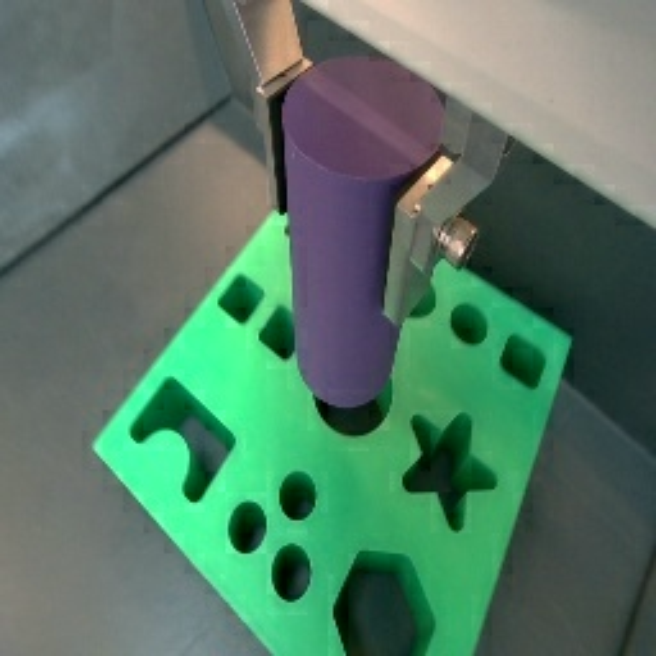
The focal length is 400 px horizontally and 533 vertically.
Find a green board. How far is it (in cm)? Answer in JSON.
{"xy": [447, 429], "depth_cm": 25.6}
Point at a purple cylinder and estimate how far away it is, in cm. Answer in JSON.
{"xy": [360, 131], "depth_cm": 12.3}
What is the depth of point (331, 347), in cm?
16.4
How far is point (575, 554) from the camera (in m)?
0.264
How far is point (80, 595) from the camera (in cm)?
25.5
